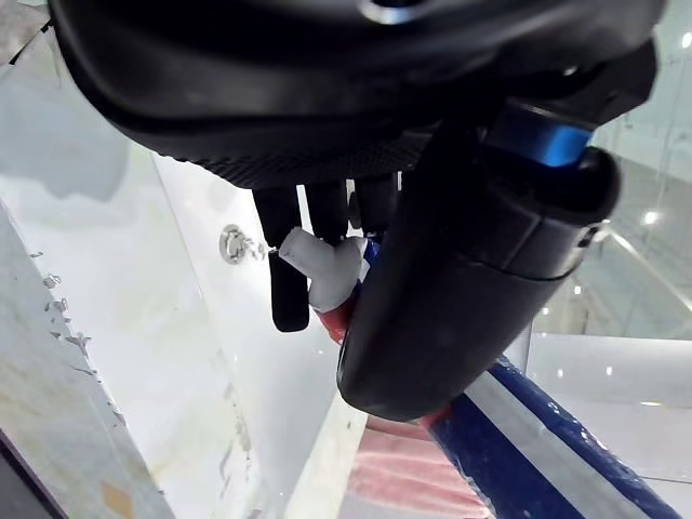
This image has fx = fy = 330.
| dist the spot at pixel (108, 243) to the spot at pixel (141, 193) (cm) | 4.2 |
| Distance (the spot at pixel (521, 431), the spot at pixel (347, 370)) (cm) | 5.1 |
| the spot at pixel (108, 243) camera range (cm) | 18.8 |
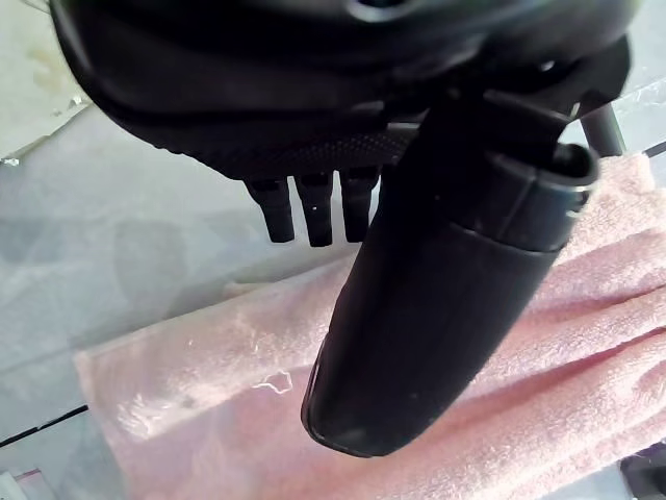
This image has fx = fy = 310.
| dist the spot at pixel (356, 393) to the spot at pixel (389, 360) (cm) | 1.2 |
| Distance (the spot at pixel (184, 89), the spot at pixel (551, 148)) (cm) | 6.0 |
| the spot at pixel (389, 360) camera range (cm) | 6.6 |
